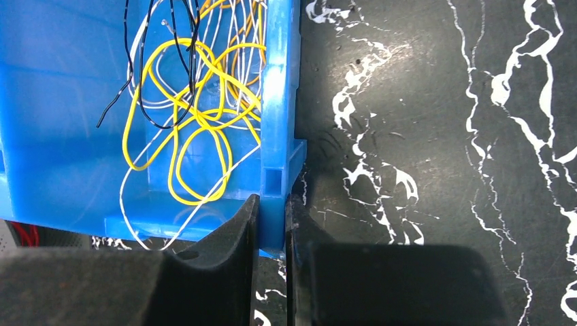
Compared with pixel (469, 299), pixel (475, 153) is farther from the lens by 180 mm.
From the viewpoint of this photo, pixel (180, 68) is 229 mm away.
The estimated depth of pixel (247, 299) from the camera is 85 mm.
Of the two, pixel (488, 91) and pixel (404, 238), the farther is pixel (404, 238).
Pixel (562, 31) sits 186 mm from the camera.
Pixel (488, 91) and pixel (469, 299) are 218 mm apart.
